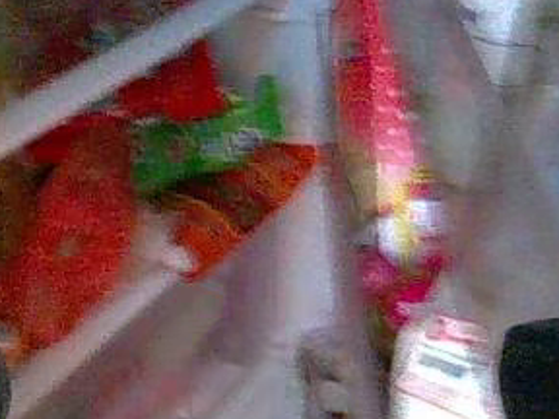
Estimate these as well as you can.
Q: Report the depth value at point <39, 191>.
A: ~51.2 centimeters
Q: Please determine whether point <68, 206> is closer to the camera than point <216, 212>.
A: yep
Q: Using depth, how far is point <68, 206> from point <224, 328>?
A: ~30.5 centimeters
